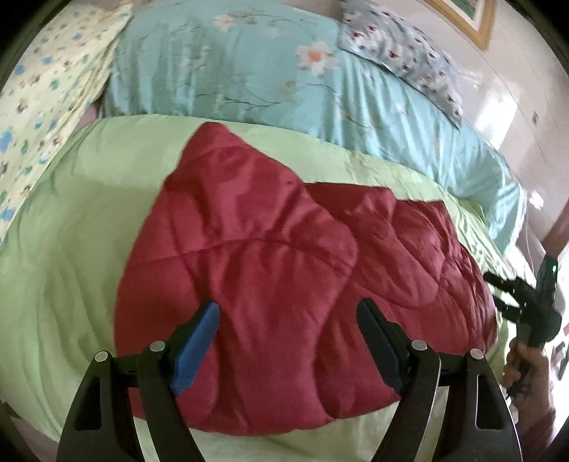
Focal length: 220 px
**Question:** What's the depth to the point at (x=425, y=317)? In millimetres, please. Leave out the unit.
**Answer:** 184

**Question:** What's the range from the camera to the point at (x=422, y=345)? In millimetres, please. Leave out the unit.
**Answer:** 66

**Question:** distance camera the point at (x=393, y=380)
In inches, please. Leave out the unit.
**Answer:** 2.4

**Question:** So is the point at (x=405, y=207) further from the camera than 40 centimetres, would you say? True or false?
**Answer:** false

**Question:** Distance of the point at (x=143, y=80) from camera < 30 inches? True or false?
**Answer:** true

